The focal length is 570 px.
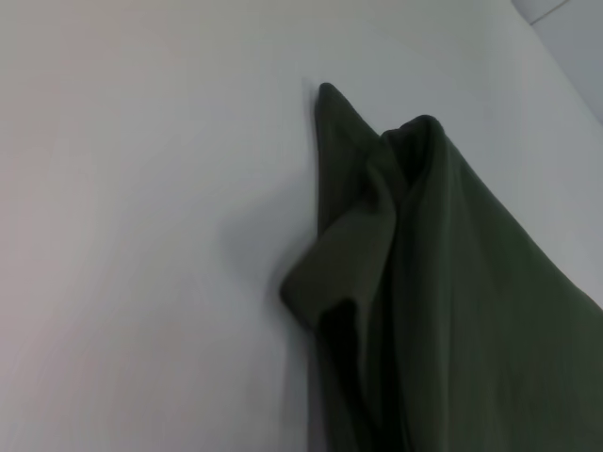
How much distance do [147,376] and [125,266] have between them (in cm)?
3.2

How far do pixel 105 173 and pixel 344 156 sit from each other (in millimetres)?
137

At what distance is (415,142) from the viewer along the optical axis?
0.289 meters

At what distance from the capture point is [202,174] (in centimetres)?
21.1

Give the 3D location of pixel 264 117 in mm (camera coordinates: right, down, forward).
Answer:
(-14, -50, 257)

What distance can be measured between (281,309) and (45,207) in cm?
9.0

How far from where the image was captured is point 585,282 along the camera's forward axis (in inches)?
20.31

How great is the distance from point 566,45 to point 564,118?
0.192 meters

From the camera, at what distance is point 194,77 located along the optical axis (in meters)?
0.232

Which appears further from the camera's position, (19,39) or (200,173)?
(200,173)

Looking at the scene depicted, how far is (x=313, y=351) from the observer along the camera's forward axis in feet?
0.707

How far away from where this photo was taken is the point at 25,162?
16.0cm

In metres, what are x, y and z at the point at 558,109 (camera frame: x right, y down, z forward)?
(0.345, -0.158, 0.761)

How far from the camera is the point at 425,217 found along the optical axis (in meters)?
0.269

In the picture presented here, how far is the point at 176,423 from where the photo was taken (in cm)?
16.1

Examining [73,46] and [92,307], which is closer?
[92,307]

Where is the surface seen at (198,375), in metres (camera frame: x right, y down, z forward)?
(-0.029, 0.044, 0.173)

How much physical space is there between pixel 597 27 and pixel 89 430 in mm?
947

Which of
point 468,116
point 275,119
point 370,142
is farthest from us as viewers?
point 468,116

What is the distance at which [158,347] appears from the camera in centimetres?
16.7

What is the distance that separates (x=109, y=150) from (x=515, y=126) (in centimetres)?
48.0

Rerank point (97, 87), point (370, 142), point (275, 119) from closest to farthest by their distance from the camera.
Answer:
point (97, 87)
point (275, 119)
point (370, 142)

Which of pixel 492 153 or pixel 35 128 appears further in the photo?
pixel 492 153
